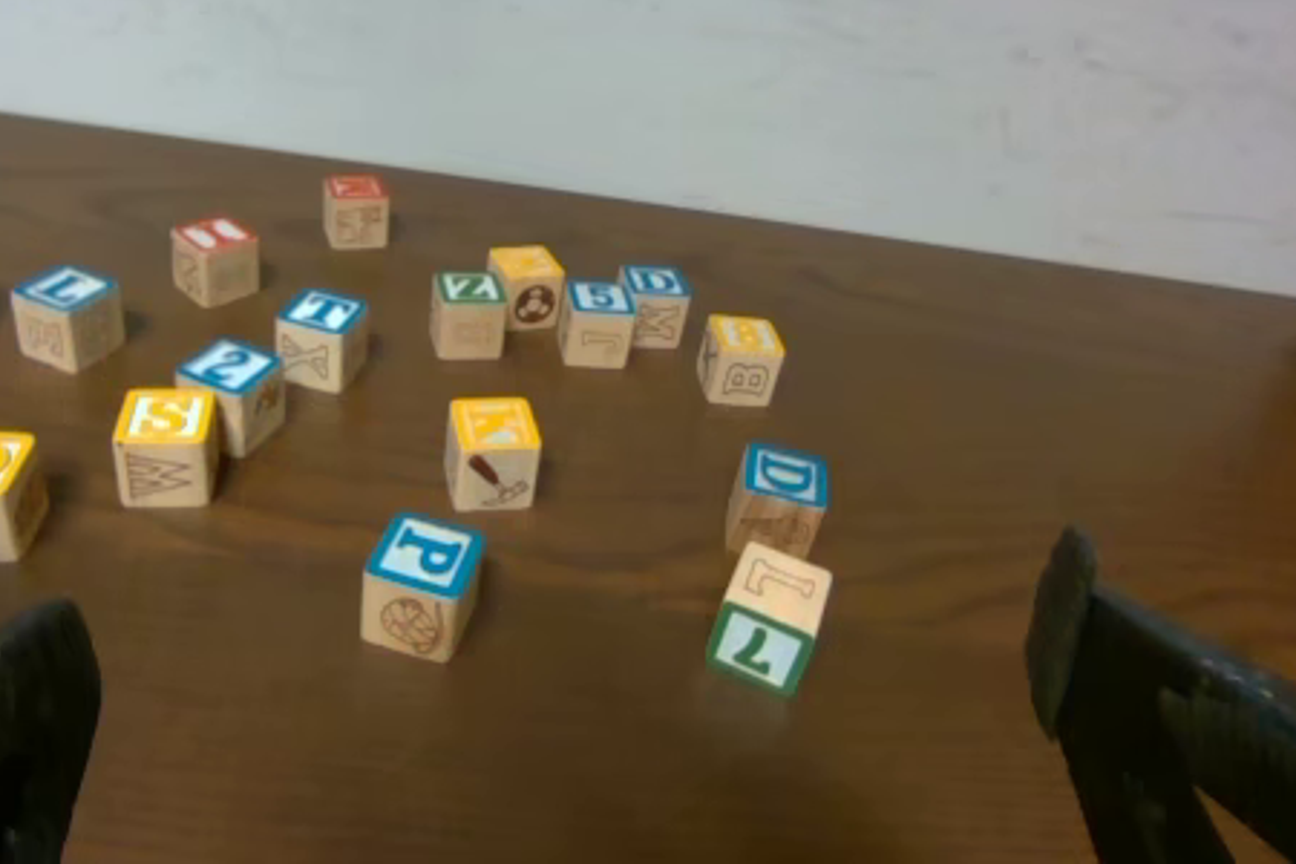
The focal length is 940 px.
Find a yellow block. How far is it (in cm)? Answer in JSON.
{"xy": [493, 421], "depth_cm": 34.4}
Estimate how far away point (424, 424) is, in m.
0.389
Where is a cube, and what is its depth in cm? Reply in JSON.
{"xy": [430, 551], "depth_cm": 28.7}
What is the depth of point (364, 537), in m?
0.330
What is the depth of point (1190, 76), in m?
0.573
